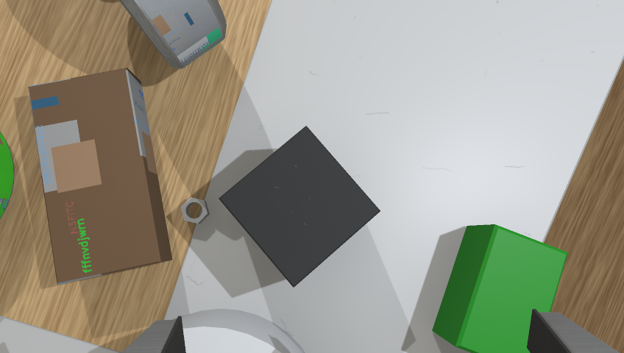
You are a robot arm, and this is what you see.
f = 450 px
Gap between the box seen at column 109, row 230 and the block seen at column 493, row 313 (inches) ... 5.8
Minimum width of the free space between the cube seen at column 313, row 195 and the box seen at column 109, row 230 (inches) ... 1.5
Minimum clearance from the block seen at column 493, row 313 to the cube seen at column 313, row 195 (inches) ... 2.2
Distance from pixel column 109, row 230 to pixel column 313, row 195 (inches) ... 4.1
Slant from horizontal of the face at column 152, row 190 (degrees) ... 90
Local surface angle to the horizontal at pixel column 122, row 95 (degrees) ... 0
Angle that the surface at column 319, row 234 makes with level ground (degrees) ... 0
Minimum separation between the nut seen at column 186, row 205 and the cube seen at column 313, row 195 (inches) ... 0.5
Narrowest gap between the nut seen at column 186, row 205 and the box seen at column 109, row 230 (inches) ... 0.4
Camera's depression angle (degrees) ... 82
